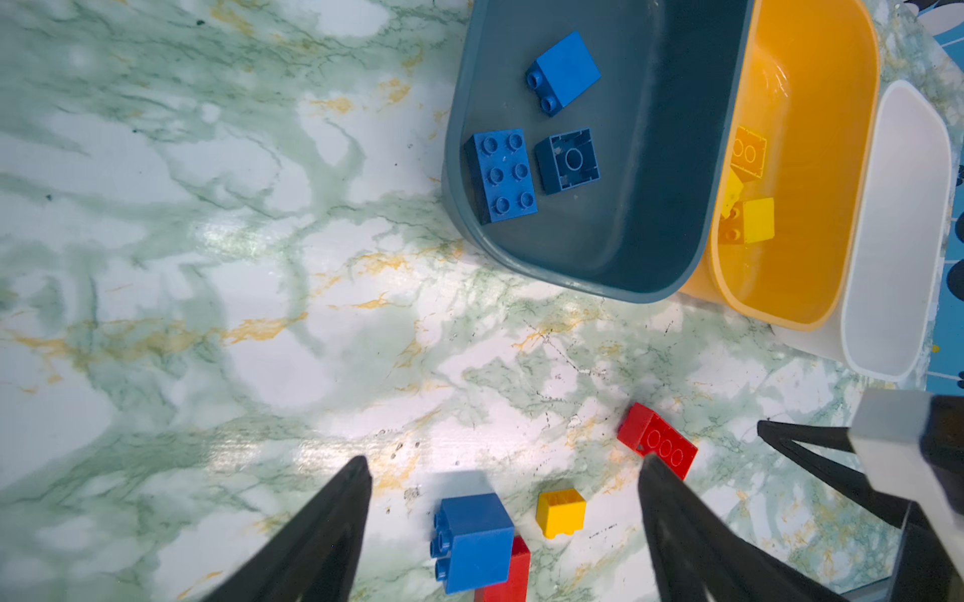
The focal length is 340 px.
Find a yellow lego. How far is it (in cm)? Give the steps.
Pixel: (560, 512)
Edge pixels: (536, 517), (585, 509)
Size in the image = √((585 − 536)² + (517 − 509)²) = 50 px
Actual size ≈ 3.5 cm
Distance = focal length × actual size / size in the image = 340 × 3.5 / 50 = 23.8 cm
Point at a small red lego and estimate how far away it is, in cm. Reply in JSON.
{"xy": [647, 433], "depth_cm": 25.8}
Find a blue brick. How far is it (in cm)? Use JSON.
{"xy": [470, 546], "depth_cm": 19.4}
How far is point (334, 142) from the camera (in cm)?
18.4
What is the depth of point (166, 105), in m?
0.156
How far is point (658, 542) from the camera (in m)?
0.083
